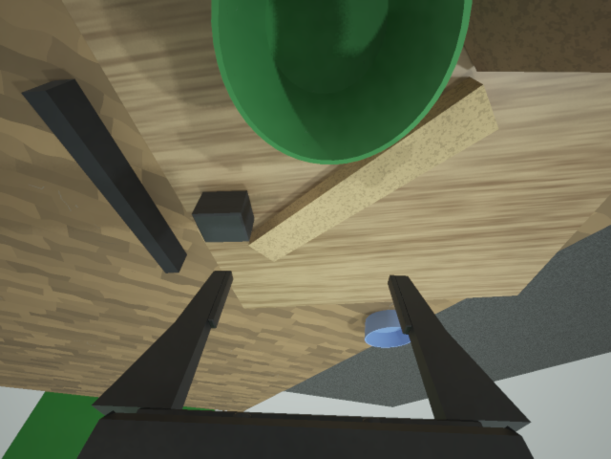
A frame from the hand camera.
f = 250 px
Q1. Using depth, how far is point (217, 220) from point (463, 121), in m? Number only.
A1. 0.160

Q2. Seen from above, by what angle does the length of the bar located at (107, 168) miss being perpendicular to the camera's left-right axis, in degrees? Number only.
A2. 5

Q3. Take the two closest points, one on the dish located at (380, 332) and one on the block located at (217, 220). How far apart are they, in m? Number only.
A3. 0.206

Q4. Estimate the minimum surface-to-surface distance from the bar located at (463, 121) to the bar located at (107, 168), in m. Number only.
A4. 0.070

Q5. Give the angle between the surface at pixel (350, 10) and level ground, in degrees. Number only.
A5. 0

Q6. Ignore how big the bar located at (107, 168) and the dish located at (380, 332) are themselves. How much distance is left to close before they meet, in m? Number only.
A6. 0.229

